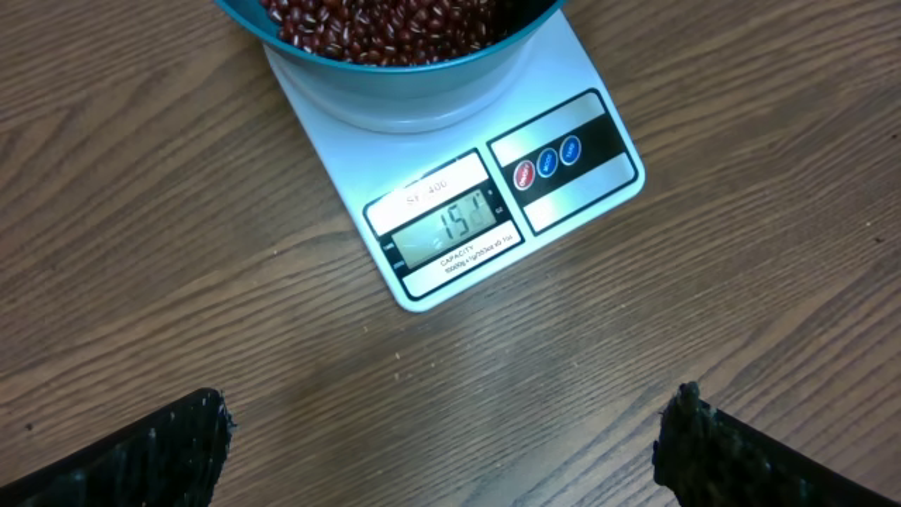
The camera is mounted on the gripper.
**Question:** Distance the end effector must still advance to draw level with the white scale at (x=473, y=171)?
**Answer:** The white scale at (x=473, y=171) is 0.162 meters ahead.

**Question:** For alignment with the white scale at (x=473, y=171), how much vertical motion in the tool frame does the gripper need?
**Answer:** Around 0.007 meters up, I think.

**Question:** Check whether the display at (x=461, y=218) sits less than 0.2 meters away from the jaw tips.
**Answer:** yes

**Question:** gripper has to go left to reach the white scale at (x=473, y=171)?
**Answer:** no

